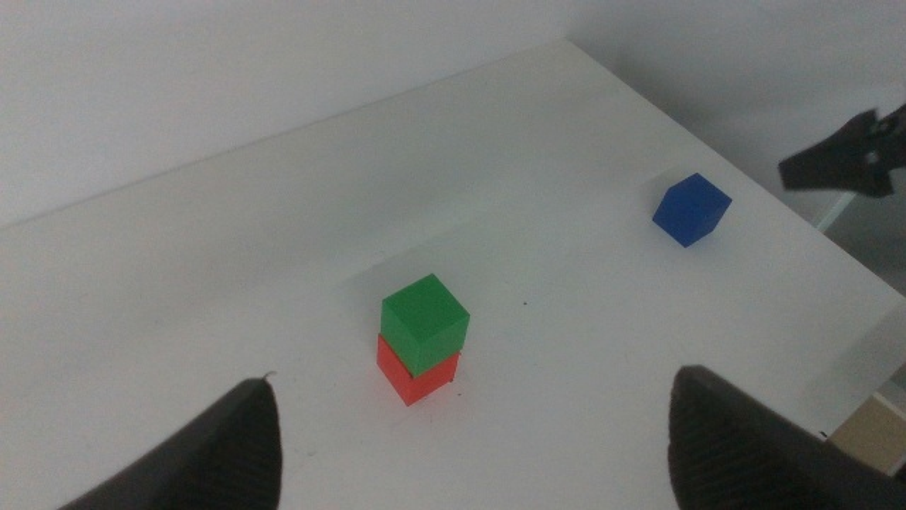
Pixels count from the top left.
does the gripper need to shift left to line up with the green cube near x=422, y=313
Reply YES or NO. YES.
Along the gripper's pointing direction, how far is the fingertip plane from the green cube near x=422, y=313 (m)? 0.338 m.
